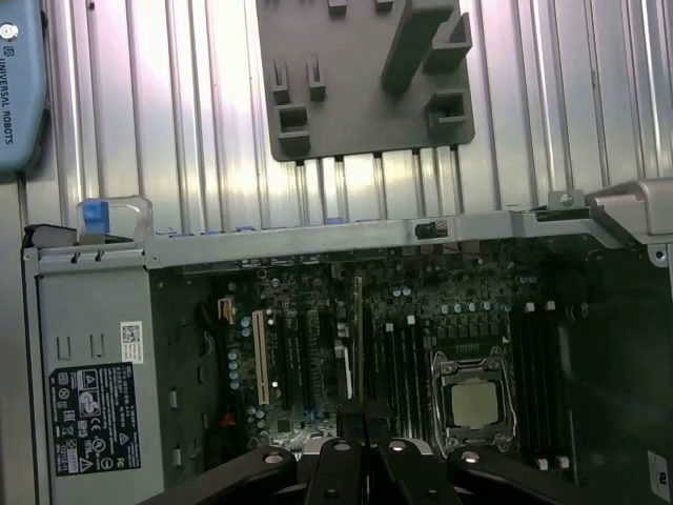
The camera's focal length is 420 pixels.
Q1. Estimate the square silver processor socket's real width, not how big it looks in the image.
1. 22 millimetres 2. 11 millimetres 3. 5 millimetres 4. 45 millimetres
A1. 4

